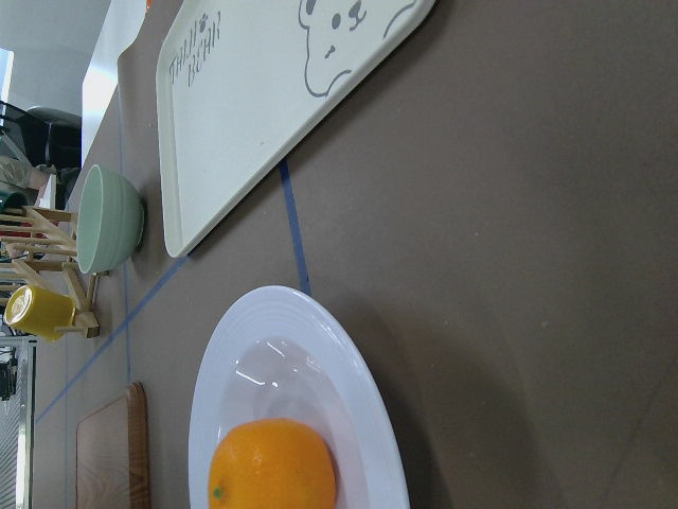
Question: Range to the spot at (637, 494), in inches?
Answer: 5.9 inches.

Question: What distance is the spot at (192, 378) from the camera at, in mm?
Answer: 434 millimeters.

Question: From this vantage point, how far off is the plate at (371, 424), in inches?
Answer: 7.8 inches.

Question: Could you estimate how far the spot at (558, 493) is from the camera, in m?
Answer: 0.169 meters.

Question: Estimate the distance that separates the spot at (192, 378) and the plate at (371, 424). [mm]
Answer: 280 millimeters.

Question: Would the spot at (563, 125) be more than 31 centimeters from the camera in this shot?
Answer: No.

